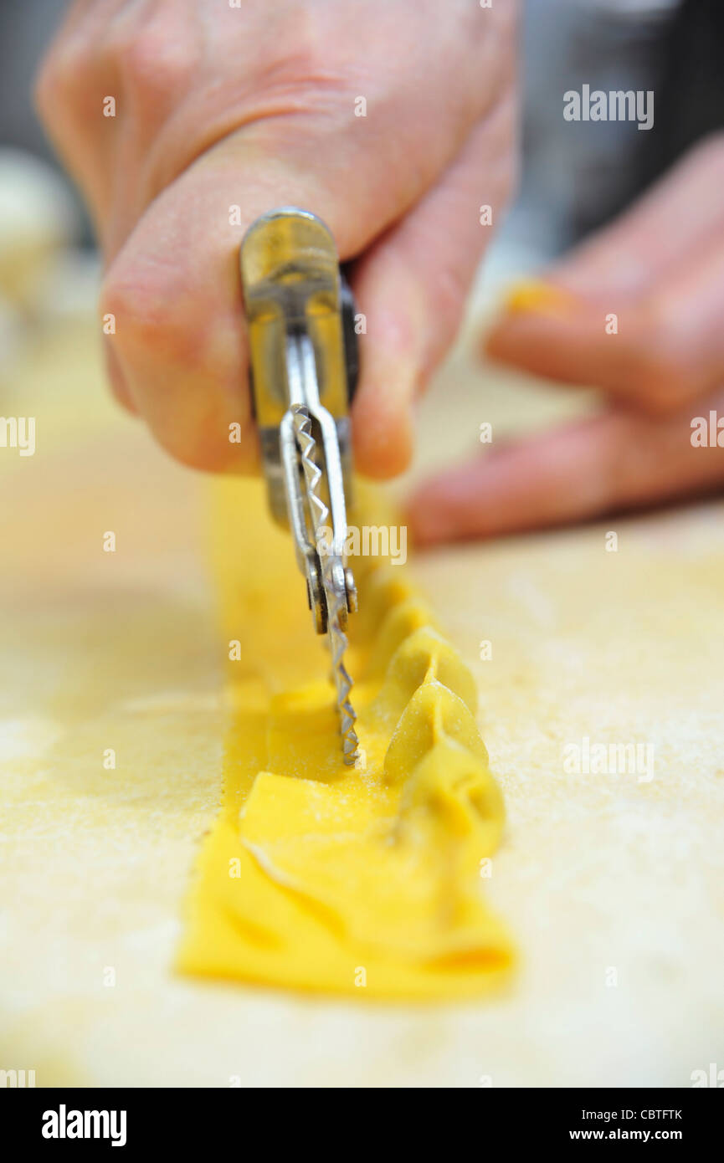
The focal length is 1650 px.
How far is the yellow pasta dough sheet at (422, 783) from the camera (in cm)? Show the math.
Endpoints: (373, 490), (337, 998)
Actual span ≈ 6.6 cm
Span in pixels = sqrt((373 - 337)^2 + (998 - 490)^2) = 509 px
Depth = focal length * actual span / span in pixels = 1650 * 6.6 / 509 = 21.4 cm
